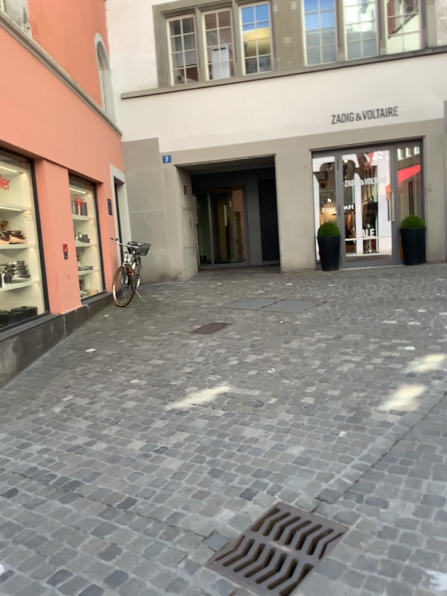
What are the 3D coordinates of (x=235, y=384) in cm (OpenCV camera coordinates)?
(9, 72, 402)

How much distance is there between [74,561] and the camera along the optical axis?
2080mm

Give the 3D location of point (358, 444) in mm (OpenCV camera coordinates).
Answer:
(770, 852, 2834)

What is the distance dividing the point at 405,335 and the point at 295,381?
5.10 ft

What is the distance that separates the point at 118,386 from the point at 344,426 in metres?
2.03

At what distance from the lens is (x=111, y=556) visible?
2.09 m

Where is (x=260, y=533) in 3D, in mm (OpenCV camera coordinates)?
(161, 1047, 2182)

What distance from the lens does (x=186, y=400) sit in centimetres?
379

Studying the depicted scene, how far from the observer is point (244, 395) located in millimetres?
3758

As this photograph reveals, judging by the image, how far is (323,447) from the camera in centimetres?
285

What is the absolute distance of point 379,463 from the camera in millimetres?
2617

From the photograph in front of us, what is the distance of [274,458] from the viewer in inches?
110

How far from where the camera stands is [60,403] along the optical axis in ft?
13.1

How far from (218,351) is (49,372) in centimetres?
166

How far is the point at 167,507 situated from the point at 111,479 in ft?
1.53

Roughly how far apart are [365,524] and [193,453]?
1.12 meters

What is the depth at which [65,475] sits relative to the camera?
111 inches
